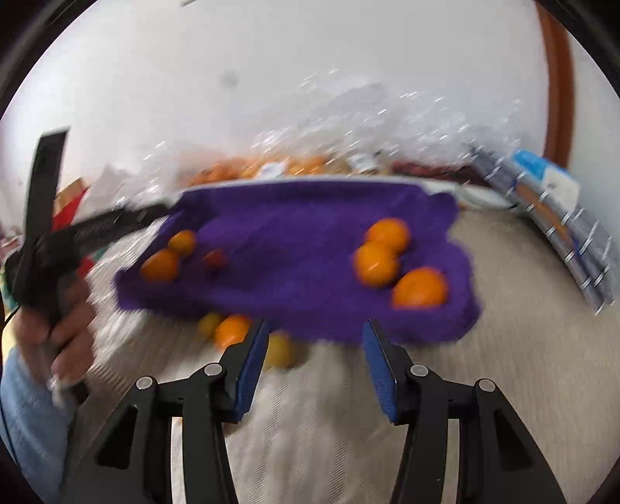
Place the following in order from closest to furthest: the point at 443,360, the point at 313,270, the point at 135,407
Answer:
the point at 135,407 → the point at 443,360 → the point at 313,270

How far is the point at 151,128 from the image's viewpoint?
1.428ft

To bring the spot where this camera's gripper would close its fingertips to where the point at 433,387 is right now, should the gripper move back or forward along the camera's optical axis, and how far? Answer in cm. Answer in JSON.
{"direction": "back", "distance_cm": 6.6}

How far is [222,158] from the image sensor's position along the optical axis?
0.457 meters

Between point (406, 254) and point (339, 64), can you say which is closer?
point (406, 254)

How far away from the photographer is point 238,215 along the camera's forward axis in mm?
331

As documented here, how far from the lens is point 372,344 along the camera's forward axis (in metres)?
0.097

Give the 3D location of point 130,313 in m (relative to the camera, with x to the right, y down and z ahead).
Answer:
(-0.219, 0.059, 0.216)

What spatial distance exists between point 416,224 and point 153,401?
264 millimetres

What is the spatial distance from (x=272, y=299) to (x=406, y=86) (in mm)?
451

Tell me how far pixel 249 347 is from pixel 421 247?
189mm

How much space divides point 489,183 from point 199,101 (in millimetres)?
588

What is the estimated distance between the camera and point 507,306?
0.558 feet

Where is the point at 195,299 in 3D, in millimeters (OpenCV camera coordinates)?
(-100, 29, 180)

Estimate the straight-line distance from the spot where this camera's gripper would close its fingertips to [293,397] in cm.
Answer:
6.0

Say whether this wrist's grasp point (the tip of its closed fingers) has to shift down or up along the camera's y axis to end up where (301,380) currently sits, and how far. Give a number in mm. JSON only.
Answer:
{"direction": "down", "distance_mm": 46}

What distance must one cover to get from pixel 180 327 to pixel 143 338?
50mm

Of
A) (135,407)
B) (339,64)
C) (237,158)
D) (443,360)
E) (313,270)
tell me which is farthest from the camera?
(237,158)

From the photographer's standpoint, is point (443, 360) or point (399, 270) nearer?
point (443, 360)

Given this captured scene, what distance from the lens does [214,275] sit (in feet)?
0.790

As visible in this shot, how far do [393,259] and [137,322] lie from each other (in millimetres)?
273

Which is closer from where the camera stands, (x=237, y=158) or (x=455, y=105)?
(x=455, y=105)

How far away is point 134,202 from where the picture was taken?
0.307 meters

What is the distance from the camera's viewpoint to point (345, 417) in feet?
0.430

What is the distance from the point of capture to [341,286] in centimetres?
20.9

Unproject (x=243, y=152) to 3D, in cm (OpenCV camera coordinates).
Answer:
(-15.5, -24.0, 46.1)

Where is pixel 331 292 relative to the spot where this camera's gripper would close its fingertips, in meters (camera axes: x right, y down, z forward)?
(0.014, -0.012, 0.076)
